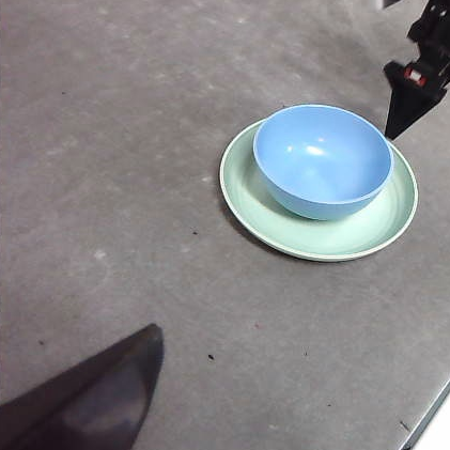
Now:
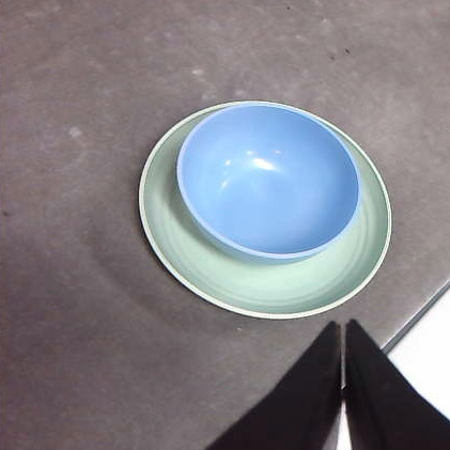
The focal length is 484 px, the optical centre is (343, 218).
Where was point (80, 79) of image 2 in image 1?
[101, 204]
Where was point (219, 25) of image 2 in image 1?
[222, 132]
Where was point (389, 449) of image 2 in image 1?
on the gripper
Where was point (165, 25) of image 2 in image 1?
[173, 141]
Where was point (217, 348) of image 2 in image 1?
[252, 449]
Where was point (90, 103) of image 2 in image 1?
[111, 224]
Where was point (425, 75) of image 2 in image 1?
[420, 144]
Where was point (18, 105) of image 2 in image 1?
[47, 237]
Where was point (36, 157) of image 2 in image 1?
[67, 284]
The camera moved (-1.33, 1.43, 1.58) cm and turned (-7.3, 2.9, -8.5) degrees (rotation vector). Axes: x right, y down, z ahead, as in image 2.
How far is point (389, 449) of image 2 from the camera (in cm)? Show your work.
In image 1: it moves with the camera, so can't triangulate
Depth by eye ≈ 7.0 cm
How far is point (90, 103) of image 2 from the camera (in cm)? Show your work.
In image 1: (111, 224)
Lens distortion: small
With the camera's turn undone = (111, 224) rotated by (7.3, -2.9, 8.5) degrees = (84, 124)
Parallax in y = 124 - 103 = 21 px
Pixels from centre = 124 - 218 = -94 px
Depth = (focal length × move down - pixels from centre × move ahead) / parallax = (484 × 1.43 - (-94) × 1.58) / 21 = (692.12 - (-148.52)) / 21 = 840.64 / 21 = 40.0 cm
